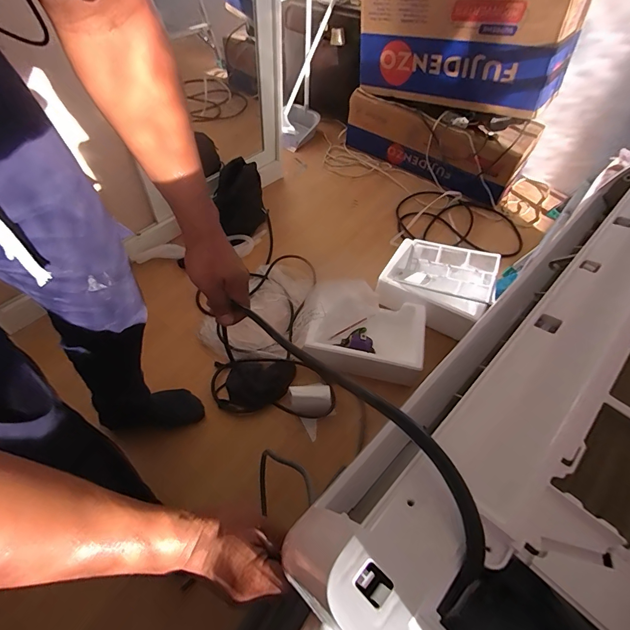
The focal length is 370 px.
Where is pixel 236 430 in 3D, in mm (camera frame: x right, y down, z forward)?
(-210, 310, 983)

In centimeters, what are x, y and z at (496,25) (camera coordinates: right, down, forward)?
(61.3, -97.8, 123.7)

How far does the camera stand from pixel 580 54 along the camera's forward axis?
141.9 cm

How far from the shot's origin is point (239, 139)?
200.3cm

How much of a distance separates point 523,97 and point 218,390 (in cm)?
144.8

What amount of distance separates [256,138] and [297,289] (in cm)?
119.4

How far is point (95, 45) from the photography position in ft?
1.08

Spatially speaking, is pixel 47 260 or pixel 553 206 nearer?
pixel 47 260

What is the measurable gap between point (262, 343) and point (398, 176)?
1.08 m

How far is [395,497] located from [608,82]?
1.87 m

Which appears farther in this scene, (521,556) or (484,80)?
(484,80)

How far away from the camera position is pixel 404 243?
128.3cm

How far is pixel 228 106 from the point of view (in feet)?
6.68

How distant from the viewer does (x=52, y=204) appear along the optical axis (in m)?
0.48

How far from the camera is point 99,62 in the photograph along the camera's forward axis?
33.9cm

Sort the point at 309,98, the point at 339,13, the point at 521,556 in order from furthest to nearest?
the point at 309,98, the point at 339,13, the point at 521,556

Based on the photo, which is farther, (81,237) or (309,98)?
(309,98)

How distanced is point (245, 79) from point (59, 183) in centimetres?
190.1

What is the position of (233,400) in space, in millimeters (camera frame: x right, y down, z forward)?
(-226, 237, 1022)

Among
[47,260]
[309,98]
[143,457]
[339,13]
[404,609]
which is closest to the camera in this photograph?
[404,609]

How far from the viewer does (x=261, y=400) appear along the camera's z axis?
1031 mm

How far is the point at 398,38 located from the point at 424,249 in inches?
33.48

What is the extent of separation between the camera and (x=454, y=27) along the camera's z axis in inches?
51.35
